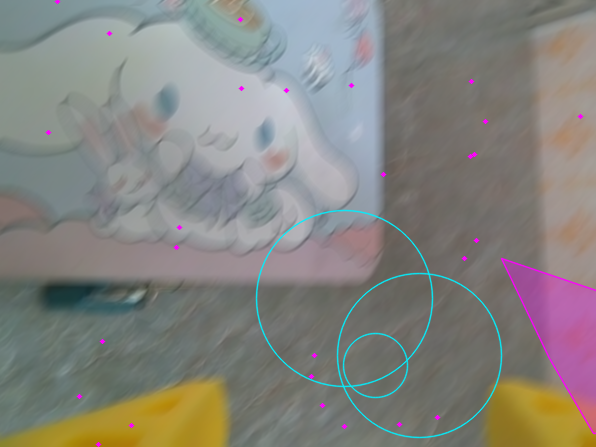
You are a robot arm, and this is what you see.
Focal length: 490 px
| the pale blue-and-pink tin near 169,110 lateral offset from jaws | Left: 4.9 centimeters. |
